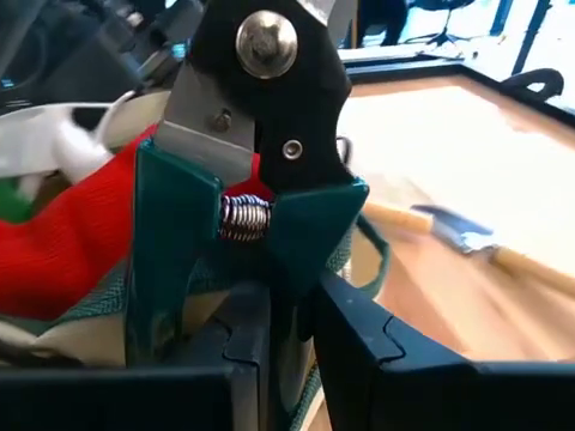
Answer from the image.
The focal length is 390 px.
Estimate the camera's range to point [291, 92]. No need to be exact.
86 millimeters
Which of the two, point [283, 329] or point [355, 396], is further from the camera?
point [283, 329]
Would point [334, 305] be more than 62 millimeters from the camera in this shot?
yes
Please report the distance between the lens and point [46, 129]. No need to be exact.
170 millimeters
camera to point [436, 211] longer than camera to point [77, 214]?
yes
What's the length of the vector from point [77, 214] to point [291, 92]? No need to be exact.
88 millimeters
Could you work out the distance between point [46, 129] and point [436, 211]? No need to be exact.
311 millimeters
